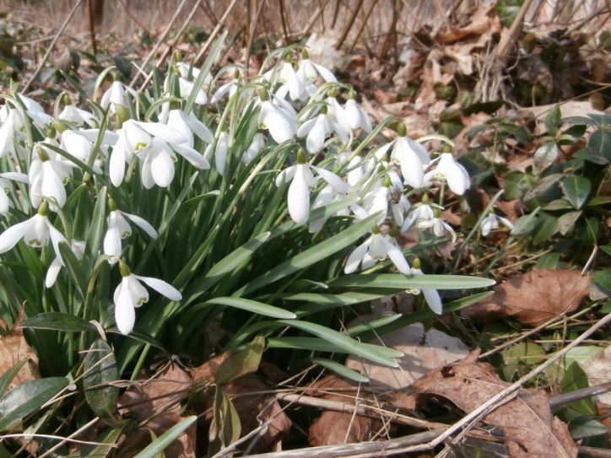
**How far away from the viewer does the snowdrop flower at column 141, row 144 sit?
A: 0.29 metres
B: 0.19 metres**
A

**Compared with the clump of snowdrops at column 195, row 216, is the green pointed leaf at column 348, row 343 farther from the camera?
A: No
B: Yes**
A

**distance from the white three-petal bloom at column 27, row 234 to pixel column 145, row 206?
A: 0.08 metres
B: 0.13 metres
C: 0.04 metres**
A

**How far away from the viewer does the white three-petal bloom at column 27, row 234 sit?
A: 0.46 metres
B: 0.71 metres
C: 0.29 metres**
C

